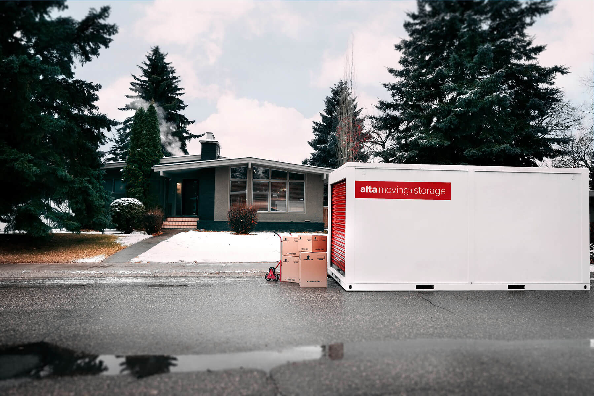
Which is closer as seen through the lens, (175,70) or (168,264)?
(168,264)

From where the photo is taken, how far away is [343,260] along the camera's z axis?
25.6ft

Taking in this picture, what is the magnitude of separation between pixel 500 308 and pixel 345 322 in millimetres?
2722

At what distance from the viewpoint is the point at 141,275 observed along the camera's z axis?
8633mm

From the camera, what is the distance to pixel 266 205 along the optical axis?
66.4ft

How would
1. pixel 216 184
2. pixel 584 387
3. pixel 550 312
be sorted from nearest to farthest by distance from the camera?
pixel 584 387, pixel 550 312, pixel 216 184

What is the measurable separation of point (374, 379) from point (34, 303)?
5.52 metres

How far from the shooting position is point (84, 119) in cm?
1288

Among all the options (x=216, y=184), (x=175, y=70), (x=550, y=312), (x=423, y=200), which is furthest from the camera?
(x=175, y=70)

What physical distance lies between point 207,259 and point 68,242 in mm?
6346

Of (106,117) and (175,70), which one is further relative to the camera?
(175,70)

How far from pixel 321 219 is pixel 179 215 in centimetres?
856

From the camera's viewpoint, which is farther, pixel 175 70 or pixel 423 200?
pixel 175 70

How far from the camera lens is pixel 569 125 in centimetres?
2269

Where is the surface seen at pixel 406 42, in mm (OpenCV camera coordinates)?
(4737, -6731, 16375)

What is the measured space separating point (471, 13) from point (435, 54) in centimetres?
842

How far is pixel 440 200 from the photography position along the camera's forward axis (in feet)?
24.3

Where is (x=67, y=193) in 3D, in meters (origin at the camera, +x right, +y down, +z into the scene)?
(-7.15, -0.14, 11.80)

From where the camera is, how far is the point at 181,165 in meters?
19.4

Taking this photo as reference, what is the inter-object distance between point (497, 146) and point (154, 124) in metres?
18.0

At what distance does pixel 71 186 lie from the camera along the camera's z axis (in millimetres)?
11820

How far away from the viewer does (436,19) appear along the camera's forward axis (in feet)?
33.3

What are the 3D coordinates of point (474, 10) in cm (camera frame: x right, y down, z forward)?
(356, -376, 762)
